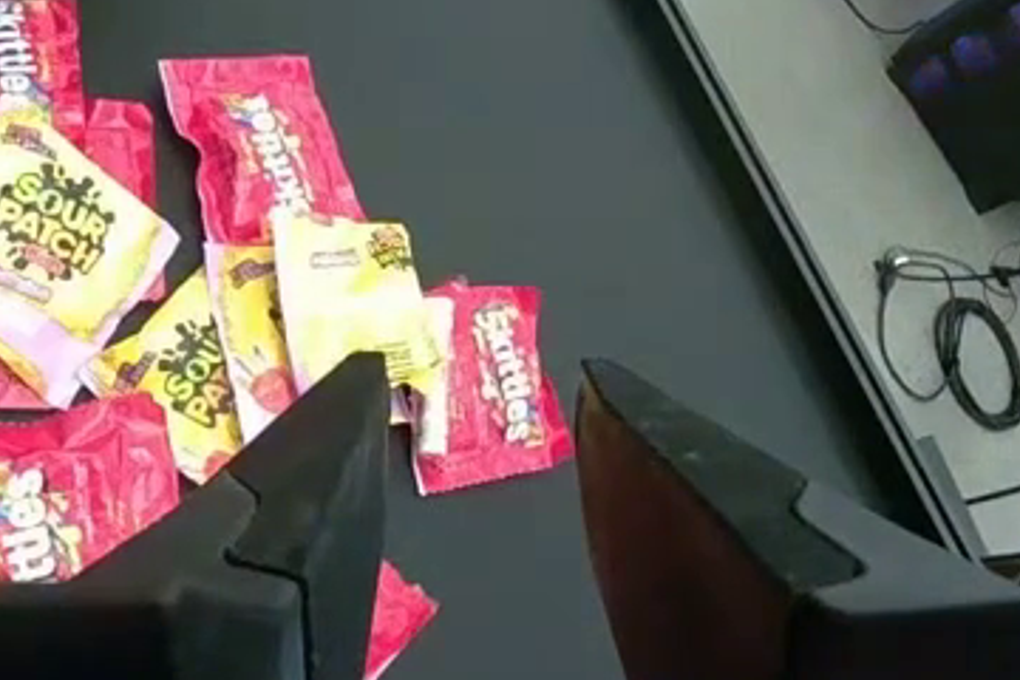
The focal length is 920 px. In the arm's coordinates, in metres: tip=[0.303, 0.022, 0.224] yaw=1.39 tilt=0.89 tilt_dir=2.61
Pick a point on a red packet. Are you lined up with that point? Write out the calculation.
Red packet: pixel (55, 485)
Spot straight below the gripper: (161, 578)
Error right in the picture ≈ -0.038 m
Error up in the picture ≈ 0.027 m
Picture right, in the arm's axes = (cos(yaw), sin(yaw)) = (cos(1.39), sin(1.39)) = (0.180, 0.984)
Picture up, in the arm's axes = (-sin(yaw), cos(yaw)) = (-0.984, 0.180)
Move = error right * picture right + error up * picture up = -0.038 * (0.180, 0.984) + 0.027 * (-0.984, 0.180) = (-0.033, -0.033) m
New position = tip + move = (0.303, 0.022) + (-0.033, -0.033) = (0.270, -0.011) m
Distance to move = sqrt((-0.033)^2 + (-0.033)^2) = 0.047 m
Lined up (within 0.02 m)? 0.047 >= 0.02, so no
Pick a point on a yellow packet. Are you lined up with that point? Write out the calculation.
Yellow packet: pixel (24, 256)
Spot straight below the gripper: (161, 578)
Error right in the picture ≈ -0.061 m
Error up in the picture ≈ 0.097 m
Picture right, in the arm's axes = (cos(yaw), sin(yaw)) = (cos(1.39), sin(1.39)) = (0.180, 0.984)
Picture up, in the arm's axes = (-sin(yaw), cos(yaw)) = (-0.984, 0.180)
Move = error right * picture right + error up * picture up = -0.061 * (0.180, 0.984) + 0.097 * (-0.984, 0.180) = (-0.106, -0.043) m
New position = tip + move = (0.303, 0.022) + (-0.106, -0.043) = (0.197, -0.021) m
Distance to move = sqrt((-0.106)^2 + (-0.043)^2) = 0.114 m
Lined up (within 0.02 m)? 0.114 >= 0.02, so no
